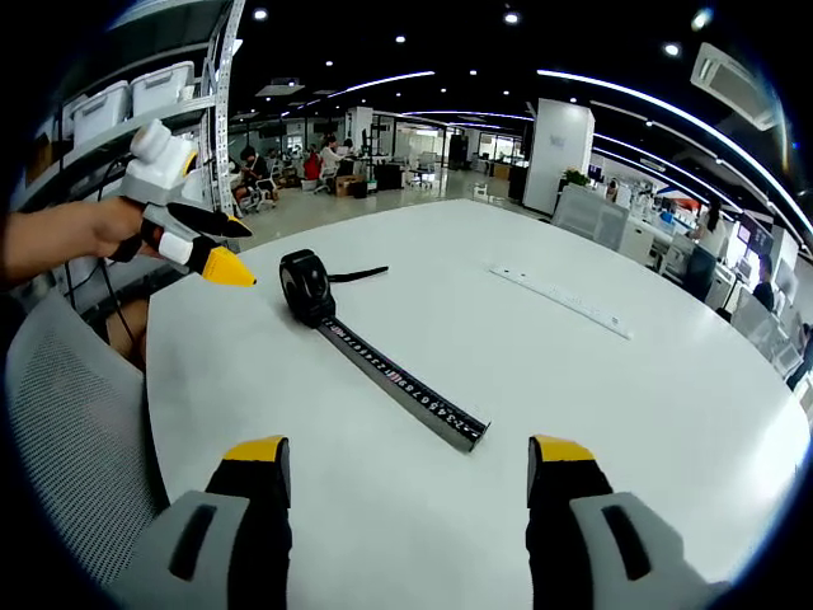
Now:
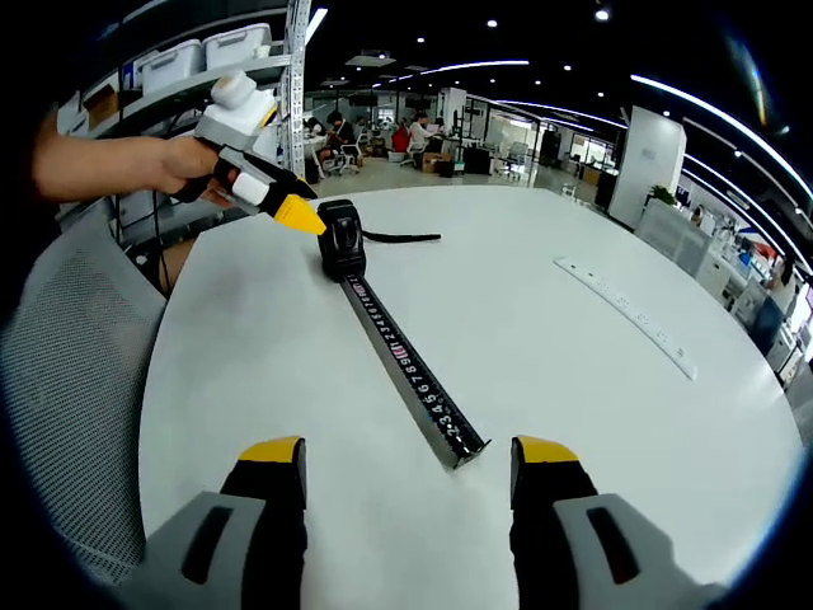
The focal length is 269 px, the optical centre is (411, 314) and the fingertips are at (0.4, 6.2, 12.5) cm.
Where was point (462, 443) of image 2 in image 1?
[470, 431]
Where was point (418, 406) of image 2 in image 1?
[425, 414]
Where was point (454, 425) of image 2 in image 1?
[458, 420]
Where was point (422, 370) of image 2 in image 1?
[418, 386]
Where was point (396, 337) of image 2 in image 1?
[387, 365]
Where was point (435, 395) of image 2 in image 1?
[436, 403]
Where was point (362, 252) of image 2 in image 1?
[330, 296]
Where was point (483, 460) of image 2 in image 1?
[487, 439]
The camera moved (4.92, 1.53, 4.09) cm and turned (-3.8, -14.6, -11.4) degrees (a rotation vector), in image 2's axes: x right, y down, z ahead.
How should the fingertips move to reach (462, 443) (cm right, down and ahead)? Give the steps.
Same point in image 1: (470, 431)
Lens distortion: small
Corrected for the turn = (470, 431) rotated by (3.8, 14.6, 11.4) degrees = (519, 436)
Disparity in x = 519 - 462 = 57 px
Pixels from centre = 519 - 411 = 108 px
Depth = (focal length × move right - pixels from centre × move ahead) / disparity = (269 × 4.92 - 108 × 4.09) / 57 = (1323.48 - 441.72) / 57 = 881.76 / 57 = 15.5 cm
Right of the camera ≈ 3.2 cm
Down from the camera ≈ 8.3 cm
Offset = (right, down, depth) - fingertips = (3.2, 8.3, 15.5) - (0.4, 6.2, 12.5) = (2.8, 2.1, 3.0) cm
Between the fingers? no
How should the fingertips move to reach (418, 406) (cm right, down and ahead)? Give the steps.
Same point in image 1: (425, 414)
Lens distortion: small
Corrected for the turn = (425, 414) rotated by (3.8, 14.6, 11.4) degrees = (476, 405)
Disparity in x = 476 - 418 = 58 px
Pixels from centre = 476 - 411 = 65 px
Depth = (focal length × move right - pixels from centre × move ahead) / disparity = (269 × 4.92 - 65 × 4.09) / 58 = (1323.48 - 265.85) / 58 = 1057.63 / 58 = 18.2 cm
Right of the camera ≈ 0.5 cm
Down from the camera ≈ 6.4 cm
Offset = (right, down, depth) - fingertips = (0.5, 6.4, 18.2) - (0.4, 6.2, 12.5) = (0.1, 0.2, 5.7) cm
Between the fingers? no
